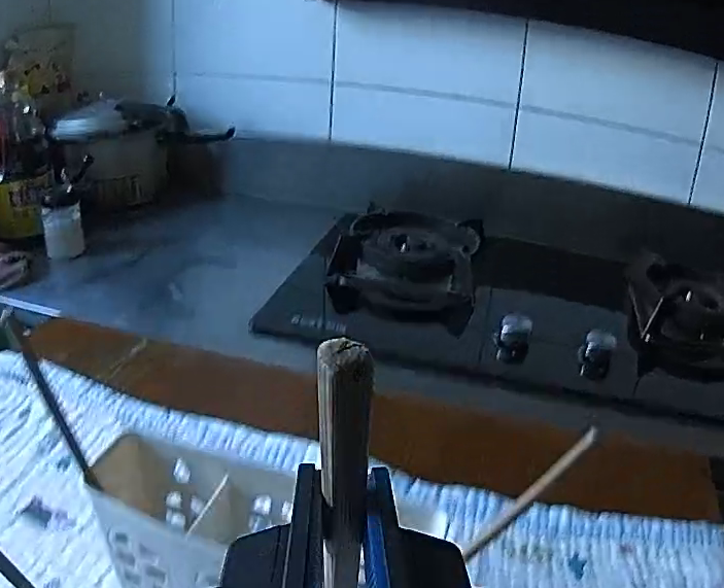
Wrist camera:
Estimate depth: point [664, 463]. In inches, please. 22 in.
Estimate depth: point [483, 491]. In inches, please. 20 in.
Estimate depth: point [432, 436]. In inches, please. 23 in.
Estimate depth: point [711, 260]. In inches, please. 39 in.
Estimate depth: point [199, 12]. In inches, please. 43 in.
Estimate depth: point [99, 207]. In inches, please. 42 in.
what depth is point [271, 330] at
In inches, please. 30 in.
